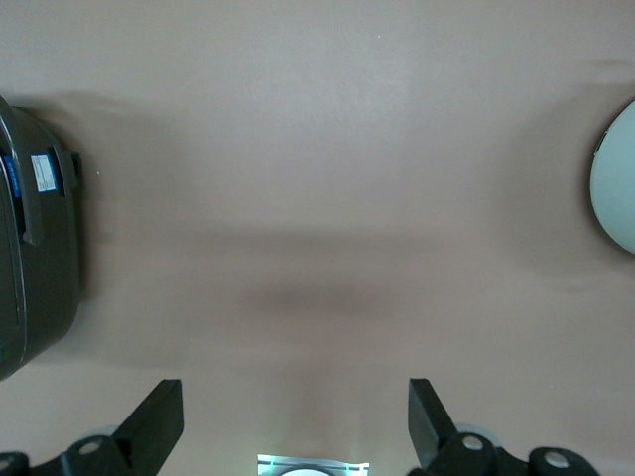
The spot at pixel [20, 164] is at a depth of 0.425 meters.
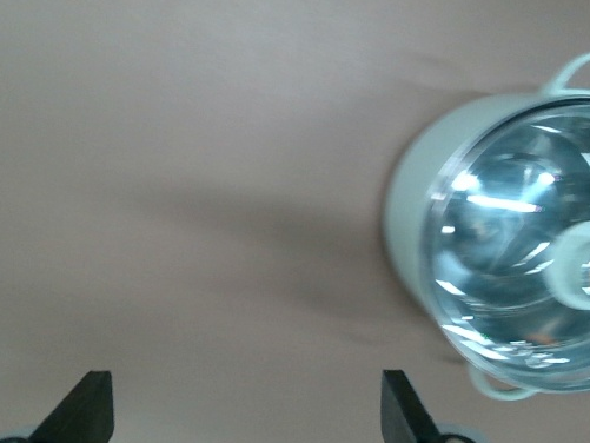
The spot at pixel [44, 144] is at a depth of 0.472 meters.
